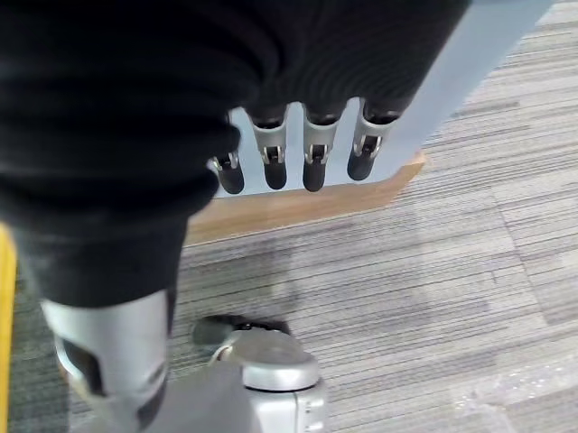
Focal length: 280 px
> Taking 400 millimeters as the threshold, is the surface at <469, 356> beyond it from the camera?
Yes
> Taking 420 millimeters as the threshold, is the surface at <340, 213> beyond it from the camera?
Yes
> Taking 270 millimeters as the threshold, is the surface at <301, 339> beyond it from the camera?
Yes
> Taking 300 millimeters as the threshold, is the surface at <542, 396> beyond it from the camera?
Yes
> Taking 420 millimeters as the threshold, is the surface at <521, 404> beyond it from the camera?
Yes
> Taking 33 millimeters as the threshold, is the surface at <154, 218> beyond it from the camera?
Yes
